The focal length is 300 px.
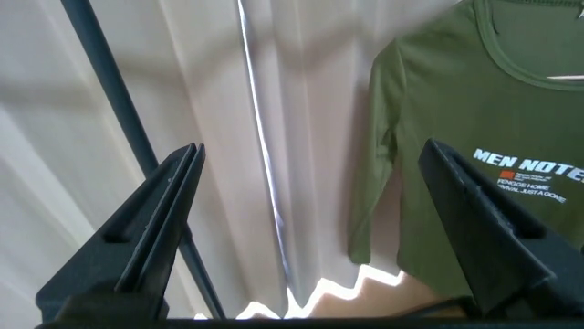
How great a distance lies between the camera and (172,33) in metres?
0.49

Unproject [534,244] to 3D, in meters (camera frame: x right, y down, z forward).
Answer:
(0.080, 0.026, 0.098)

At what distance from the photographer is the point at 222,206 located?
0.75 meters

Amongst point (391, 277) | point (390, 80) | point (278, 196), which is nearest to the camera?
point (390, 80)

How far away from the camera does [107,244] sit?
9.6cm

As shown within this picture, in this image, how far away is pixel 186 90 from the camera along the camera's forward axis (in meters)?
0.56

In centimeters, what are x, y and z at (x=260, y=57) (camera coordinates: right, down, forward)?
(-4.9, -17.7, 49.4)

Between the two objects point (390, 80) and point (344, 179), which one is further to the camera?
point (344, 179)

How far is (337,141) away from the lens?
0.67 metres

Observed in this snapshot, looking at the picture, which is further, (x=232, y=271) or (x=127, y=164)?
(x=232, y=271)

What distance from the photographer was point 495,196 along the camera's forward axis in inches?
4.59

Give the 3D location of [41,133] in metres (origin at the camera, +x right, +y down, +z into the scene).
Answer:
(-0.410, -0.050, 0.487)

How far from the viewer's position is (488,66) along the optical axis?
39.4 centimetres

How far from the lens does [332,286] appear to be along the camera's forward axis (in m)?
1.06

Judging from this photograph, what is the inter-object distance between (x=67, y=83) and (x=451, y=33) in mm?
582

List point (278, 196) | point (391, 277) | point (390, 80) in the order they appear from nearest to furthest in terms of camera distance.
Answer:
point (390, 80) < point (278, 196) < point (391, 277)

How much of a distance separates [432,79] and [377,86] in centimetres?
8.9

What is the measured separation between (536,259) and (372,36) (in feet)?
1.75

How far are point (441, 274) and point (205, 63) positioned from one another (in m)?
0.64

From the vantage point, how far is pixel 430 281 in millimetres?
675

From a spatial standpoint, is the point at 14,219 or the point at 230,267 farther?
the point at 230,267

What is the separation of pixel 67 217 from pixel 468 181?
2.387ft

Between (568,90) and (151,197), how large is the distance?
0.45 metres
